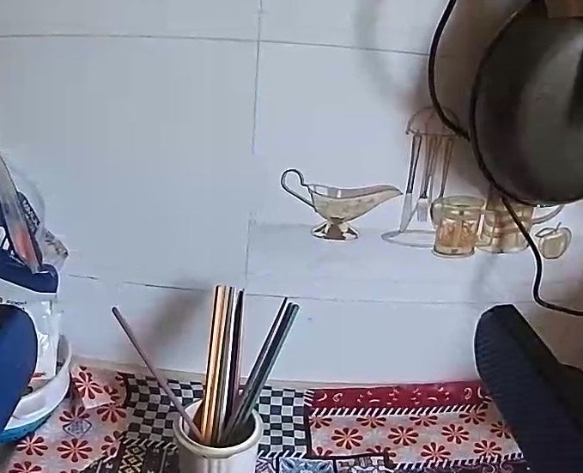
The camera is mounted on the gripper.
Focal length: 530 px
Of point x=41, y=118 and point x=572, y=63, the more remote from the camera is point x=41, y=118.
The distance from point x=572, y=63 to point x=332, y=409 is 20.1 in.
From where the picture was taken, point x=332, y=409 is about 26.9 in away.
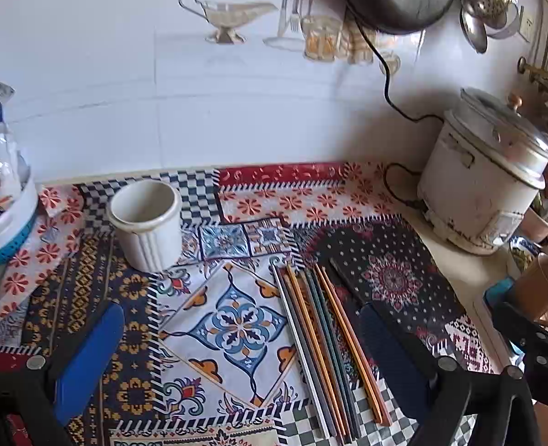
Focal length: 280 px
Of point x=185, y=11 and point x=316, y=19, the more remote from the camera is point x=316, y=19.
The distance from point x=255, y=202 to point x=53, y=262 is 13.4 in.
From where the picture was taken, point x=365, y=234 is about 18.4 in away.
